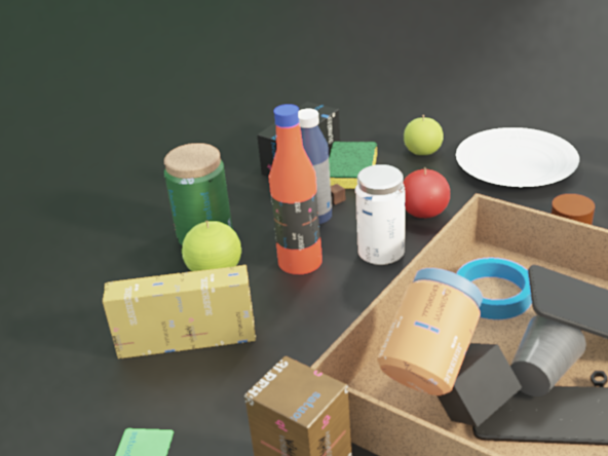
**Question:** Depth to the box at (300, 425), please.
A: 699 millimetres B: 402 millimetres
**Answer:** A

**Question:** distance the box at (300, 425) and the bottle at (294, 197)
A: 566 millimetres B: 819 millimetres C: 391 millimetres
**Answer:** C

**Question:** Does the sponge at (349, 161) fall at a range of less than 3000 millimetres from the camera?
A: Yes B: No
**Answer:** A

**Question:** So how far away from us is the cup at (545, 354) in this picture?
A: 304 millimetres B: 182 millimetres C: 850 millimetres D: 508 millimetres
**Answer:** C

